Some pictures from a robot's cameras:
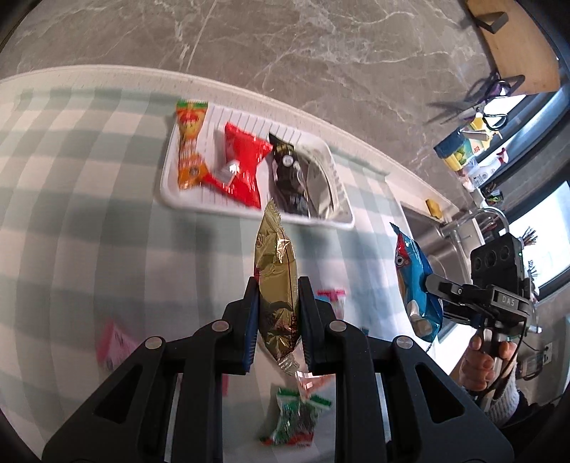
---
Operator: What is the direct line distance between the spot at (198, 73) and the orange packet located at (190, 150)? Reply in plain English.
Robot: A string stretched from the spot at (198, 73) to the orange packet located at (190, 150) would measure 0.149 m.
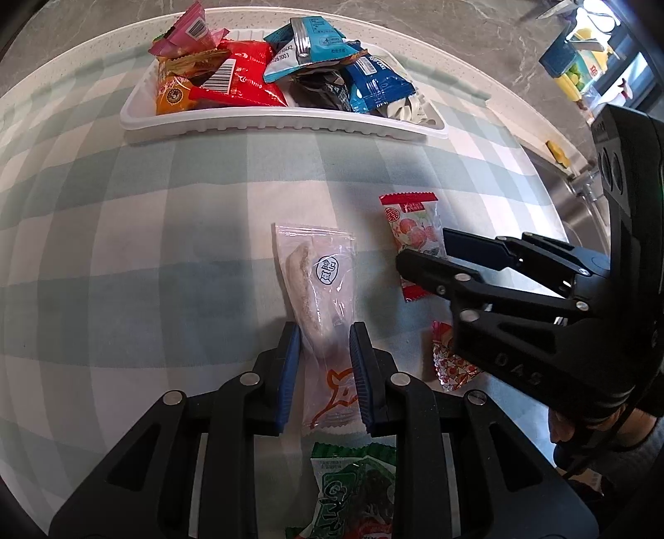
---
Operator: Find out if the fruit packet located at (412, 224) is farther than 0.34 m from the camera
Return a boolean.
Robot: false
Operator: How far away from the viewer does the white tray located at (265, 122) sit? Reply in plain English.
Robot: The depth of the white tray located at (265, 122) is 0.164 m.
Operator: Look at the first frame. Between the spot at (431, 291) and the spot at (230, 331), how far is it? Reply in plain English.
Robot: The actual distance between the spot at (230, 331) and the spot at (431, 291) is close to 0.192 m.
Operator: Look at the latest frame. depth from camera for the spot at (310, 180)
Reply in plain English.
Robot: The spot at (310, 180) lies at roughly 0.165 m from the camera.
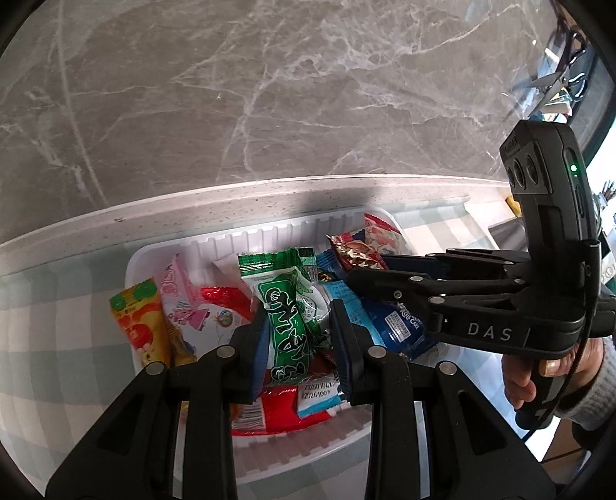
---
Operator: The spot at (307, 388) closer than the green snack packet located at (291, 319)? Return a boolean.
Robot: false
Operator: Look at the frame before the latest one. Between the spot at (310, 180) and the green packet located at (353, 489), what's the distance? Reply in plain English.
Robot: distance from the spot at (310, 180) to the green packet located at (353, 489) is roughly 0.184 m
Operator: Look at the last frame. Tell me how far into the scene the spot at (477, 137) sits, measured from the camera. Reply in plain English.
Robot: The distance from the camera to the spot at (477, 137) is 0.244 m.
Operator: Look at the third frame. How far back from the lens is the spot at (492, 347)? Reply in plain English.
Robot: Seen from the camera, the spot at (492, 347) lies at a depth of 0.066 m.
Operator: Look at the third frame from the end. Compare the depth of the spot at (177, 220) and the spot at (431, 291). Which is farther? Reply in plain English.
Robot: Given the spot at (177, 220) and the spot at (431, 291), the farther one from the lens is the spot at (177, 220).
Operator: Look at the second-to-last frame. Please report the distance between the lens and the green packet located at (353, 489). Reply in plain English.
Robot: The green packet located at (353, 489) has a depth from the camera of 0.091 m.
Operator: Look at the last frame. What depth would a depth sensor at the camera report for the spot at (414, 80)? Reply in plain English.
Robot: Relative to the camera, the spot at (414, 80) sits at a depth of 0.151 m.
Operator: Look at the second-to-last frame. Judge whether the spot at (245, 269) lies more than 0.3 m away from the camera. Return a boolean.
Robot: false
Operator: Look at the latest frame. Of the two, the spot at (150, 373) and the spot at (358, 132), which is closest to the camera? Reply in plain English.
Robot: Between the spot at (150, 373) and the spot at (358, 132), the lens is nearest to the spot at (150, 373).
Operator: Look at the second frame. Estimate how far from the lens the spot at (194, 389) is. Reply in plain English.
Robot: Measured from the camera, the spot at (194, 389) is 0.105 m away.
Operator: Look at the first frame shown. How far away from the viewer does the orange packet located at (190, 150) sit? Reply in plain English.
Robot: Looking through the camera, the orange packet located at (190, 150) is about 0.231 m away.
